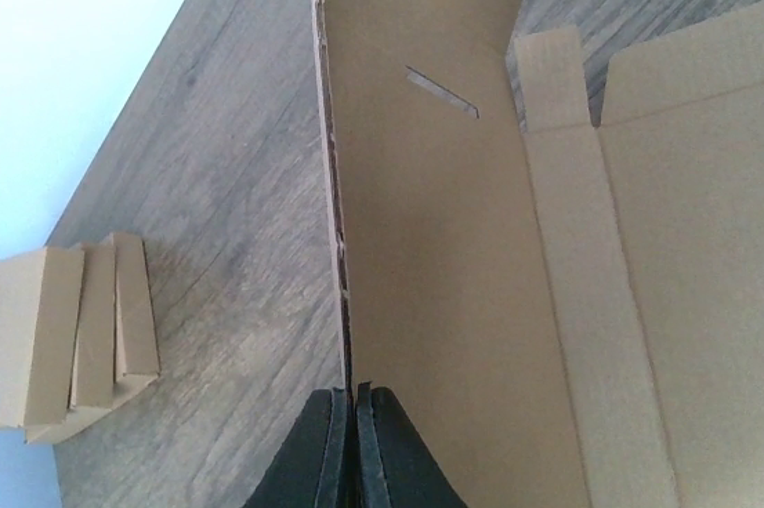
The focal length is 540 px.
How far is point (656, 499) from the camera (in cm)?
17.3
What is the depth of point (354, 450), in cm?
7.9
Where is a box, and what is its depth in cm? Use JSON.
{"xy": [20, 304], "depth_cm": 42.0}
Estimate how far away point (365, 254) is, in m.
0.11
